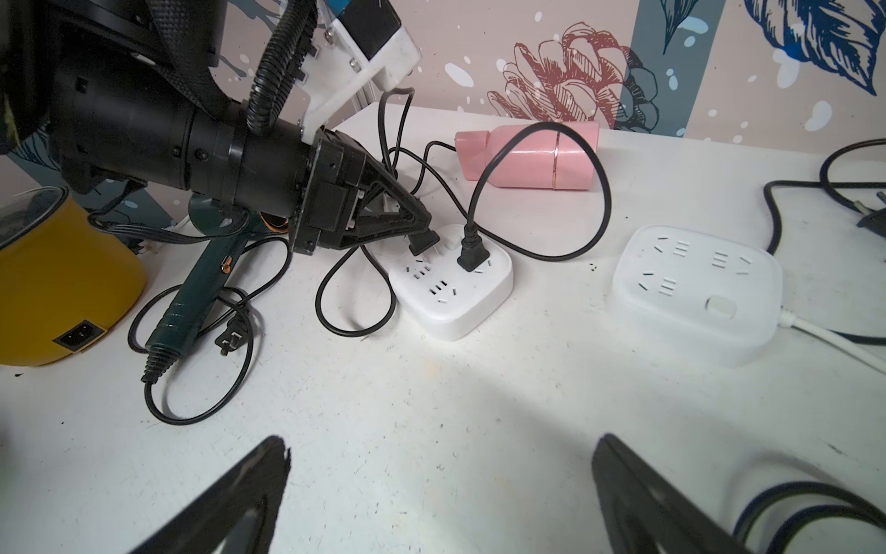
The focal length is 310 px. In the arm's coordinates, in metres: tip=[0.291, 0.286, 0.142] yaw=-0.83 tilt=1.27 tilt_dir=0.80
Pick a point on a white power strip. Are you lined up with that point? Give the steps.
White power strip: pixel (450, 297)
Where the gripper would land, going straight down: (484, 530)
Error right in the image ≈ -0.012 m
Error up in the image ≈ 0.142 m
Image right, in the arm's axes = (cos(yaw), sin(yaw)) = (cos(-0.83), sin(-0.83)) = (0.675, -0.738)
Image up, in the arm's axes = (-sin(yaw), cos(yaw)) = (0.738, 0.675)
Move = error right · image right + error up · image up = -0.012 · (0.675, -0.738) + 0.142 · (0.738, 0.675) = (0.097, 0.105) m
Target = tip + move = (0.291, 0.286) + (0.097, 0.105) = (0.388, 0.391) m
Distance to move = √(0.097² + 0.105²) = 0.143 m
Lined up (within 0.02 m)? 0.143 ≥ 0.02, so no
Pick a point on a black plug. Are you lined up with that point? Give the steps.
Black plug: pixel (475, 252)
Where the gripper would land, going straight down: (484, 530)
Error right in the image ≈ 0.013 m (measured in the arm's xy plane; from this camera angle, the point appears left of the landing spot)
Error up in the image ≈ 0.174 m
Image right, in the arm's axes = (cos(yaw), sin(yaw)) = (cos(-0.83), sin(-0.83)) = (0.675, -0.738)
Image up, in the arm's axes = (-sin(yaw), cos(yaw)) = (0.738, 0.675)
Move = error right · image right + error up · image up = 0.013 · (0.675, -0.738) + 0.174 · (0.738, 0.675) = (0.137, 0.108) m
Target = tip + move = (0.291, 0.286) + (0.137, 0.108) = (0.428, 0.394) m
Distance to move = √(0.137² + 0.108²) = 0.174 m
Lined up (within 0.02 m)? 0.174 ≥ 0.02, so no
